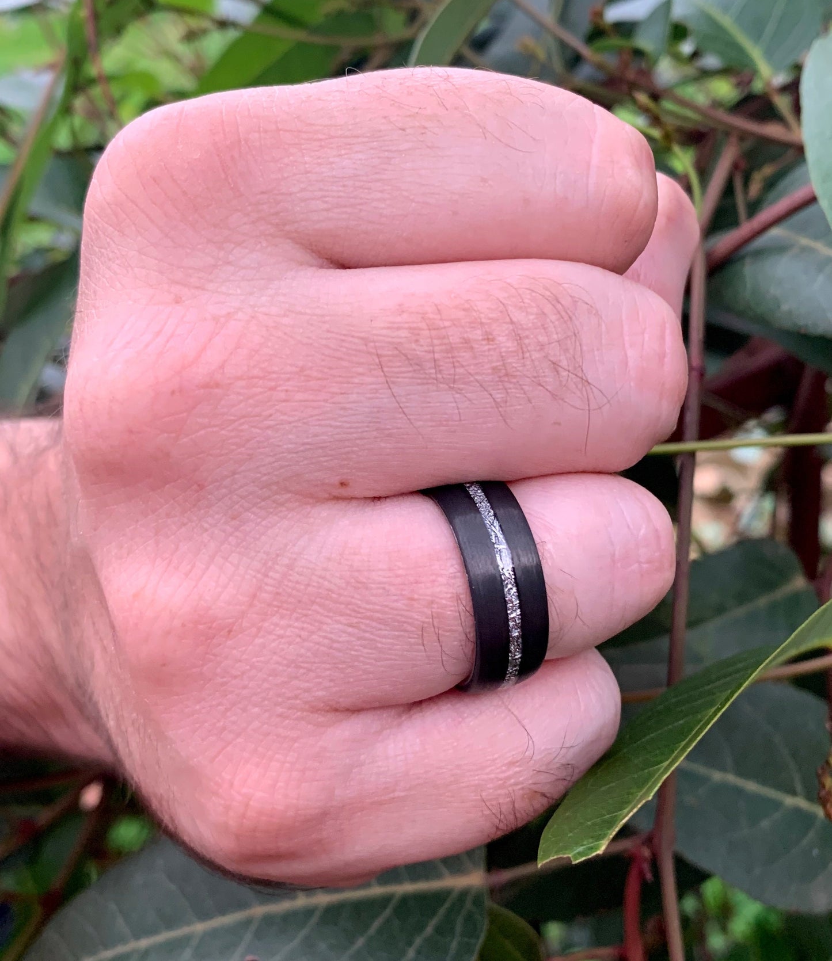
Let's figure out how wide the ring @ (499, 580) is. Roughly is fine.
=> About 8 mm
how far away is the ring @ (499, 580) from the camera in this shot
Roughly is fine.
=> About 142 mm
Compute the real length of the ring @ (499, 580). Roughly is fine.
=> About 22 mm
